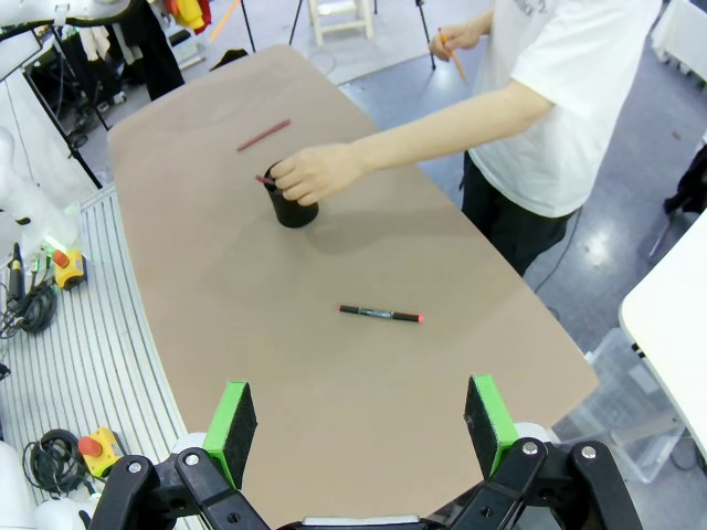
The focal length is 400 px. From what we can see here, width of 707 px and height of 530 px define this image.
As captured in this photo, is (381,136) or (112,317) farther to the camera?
(112,317)

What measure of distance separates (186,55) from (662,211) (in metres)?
3.621

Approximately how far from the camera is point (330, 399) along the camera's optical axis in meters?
0.577

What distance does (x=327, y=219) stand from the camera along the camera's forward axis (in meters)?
0.735

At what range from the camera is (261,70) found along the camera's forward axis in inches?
39.76

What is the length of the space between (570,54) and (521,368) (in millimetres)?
483

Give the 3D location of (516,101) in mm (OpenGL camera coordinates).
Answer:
(244, 259, -527)

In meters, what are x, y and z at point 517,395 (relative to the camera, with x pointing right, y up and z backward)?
(0.247, -0.183, -0.550)

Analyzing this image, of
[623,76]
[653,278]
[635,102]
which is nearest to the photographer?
[623,76]

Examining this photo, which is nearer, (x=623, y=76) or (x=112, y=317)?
(x=623, y=76)

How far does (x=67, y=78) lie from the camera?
2.470 meters

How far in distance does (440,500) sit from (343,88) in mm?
2430

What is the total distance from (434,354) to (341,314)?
161 millimetres

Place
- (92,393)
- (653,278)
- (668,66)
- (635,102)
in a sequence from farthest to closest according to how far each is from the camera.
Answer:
1. (668,66)
2. (635,102)
3. (92,393)
4. (653,278)

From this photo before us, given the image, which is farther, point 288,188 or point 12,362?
point 12,362

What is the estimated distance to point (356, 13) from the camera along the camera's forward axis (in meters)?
2.835

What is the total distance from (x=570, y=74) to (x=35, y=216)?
3.989 ft

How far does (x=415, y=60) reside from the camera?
2.504 meters

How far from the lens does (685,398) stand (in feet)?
1.642

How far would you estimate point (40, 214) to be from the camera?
818mm

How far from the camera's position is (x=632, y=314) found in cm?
58.9

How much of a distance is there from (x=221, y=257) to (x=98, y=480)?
532 millimetres

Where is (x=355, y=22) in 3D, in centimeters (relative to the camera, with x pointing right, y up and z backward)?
(1.2, 192.3, -264.5)
